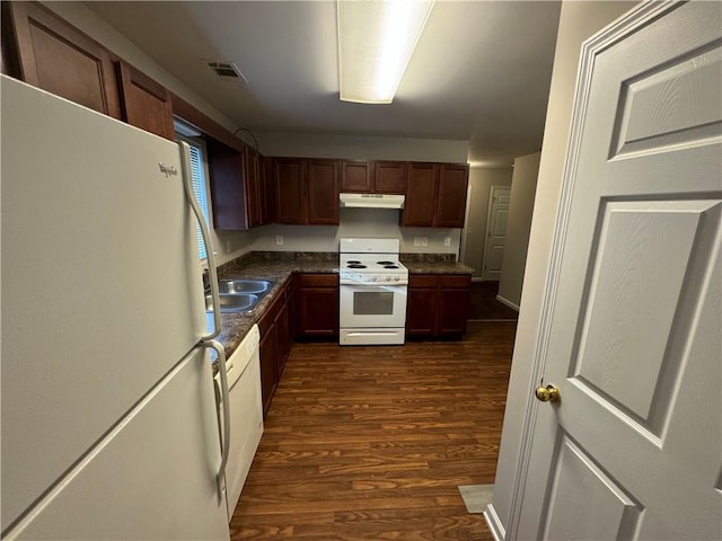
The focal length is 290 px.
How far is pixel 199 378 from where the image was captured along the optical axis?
92 centimetres

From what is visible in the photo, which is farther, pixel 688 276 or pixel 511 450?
pixel 511 450

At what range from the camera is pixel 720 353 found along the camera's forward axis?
548 millimetres

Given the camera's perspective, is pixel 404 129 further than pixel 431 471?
Yes

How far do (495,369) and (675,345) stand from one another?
261 centimetres

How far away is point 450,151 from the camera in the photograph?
3.72 m

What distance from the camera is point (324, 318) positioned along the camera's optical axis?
11.0ft

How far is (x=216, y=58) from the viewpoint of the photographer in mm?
1739

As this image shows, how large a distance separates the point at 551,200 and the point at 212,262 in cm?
121

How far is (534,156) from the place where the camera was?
172 inches

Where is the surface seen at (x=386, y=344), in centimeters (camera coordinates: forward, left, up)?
(341, -30, -87)

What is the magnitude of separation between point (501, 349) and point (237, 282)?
9.82 feet

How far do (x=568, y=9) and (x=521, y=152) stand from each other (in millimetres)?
3908

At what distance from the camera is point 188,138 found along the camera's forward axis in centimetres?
234

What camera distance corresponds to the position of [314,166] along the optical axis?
3359 mm

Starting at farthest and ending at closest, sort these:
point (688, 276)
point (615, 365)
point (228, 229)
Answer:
point (228, 229), point (615, 365), point (688, 276)

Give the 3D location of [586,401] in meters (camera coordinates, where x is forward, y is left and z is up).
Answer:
(0.85, -0.66, -0.39)

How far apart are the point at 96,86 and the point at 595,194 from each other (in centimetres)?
164

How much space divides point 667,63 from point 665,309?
1.79ft

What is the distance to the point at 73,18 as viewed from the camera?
129cm

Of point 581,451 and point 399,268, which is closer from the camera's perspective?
point 581,451

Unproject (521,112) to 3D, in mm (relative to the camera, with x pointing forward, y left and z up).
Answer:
(2547, -1416, 1396)

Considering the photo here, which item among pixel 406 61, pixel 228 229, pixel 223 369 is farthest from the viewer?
pixel 228 229
